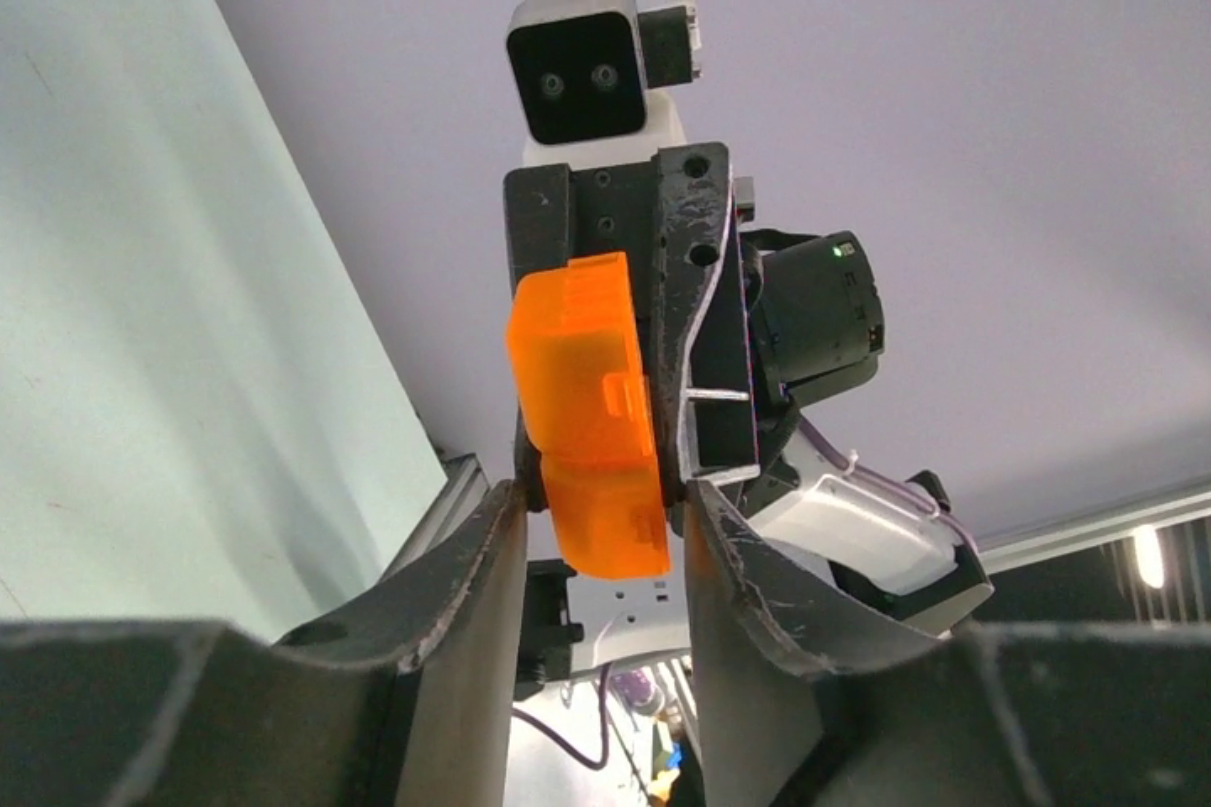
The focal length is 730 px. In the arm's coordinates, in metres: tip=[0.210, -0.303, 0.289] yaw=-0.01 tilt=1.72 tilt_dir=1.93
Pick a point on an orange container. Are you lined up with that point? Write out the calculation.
Orange container: at (574, 353)
Going straight down, the gripper lands: left of the picture
Offset right in the picture: about -0.036 m, after correcting for the viewing angle (in raw pixels, the point is right of the landing spot)
Offset up in the picture: about -0.010 m
Picture right, in the arm's axes = (cos(yaw), sin(yaw)) = (cos(-0.01), sin(-0.01)) = (1.000, -0.010)
Picture up, in the arm's axes = (-sin(yaw), cos(yaw)) = (0.010, 1.000)
Move = offset right * picture right + offset up * picture up = -0.036 * (1.000, -0.010) + (-0.010) * (0.010, 1.000) = (-0.036, -0.010) m
Target = tip + move = (0.210, -0.303) + (-0.036, -0.010) = (0.174, -0.313) m
Length of the move = sqrt((-0.036)^2 + (-0.010)^2) = 0.037 m
Lined up (within 0.02 m)? 0.037 >= 0.02, so no
